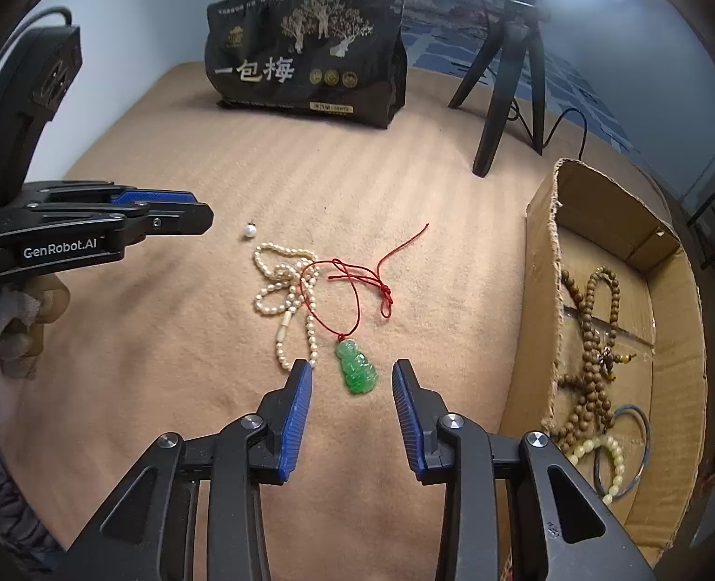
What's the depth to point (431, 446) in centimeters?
7.0

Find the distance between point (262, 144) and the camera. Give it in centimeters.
23.9

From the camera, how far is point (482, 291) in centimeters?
17.1

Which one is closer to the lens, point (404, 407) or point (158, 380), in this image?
point (404, 407)

